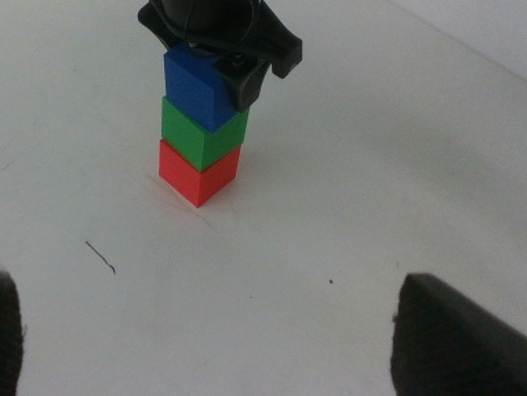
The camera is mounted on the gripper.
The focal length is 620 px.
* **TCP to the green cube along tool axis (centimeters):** 34.4
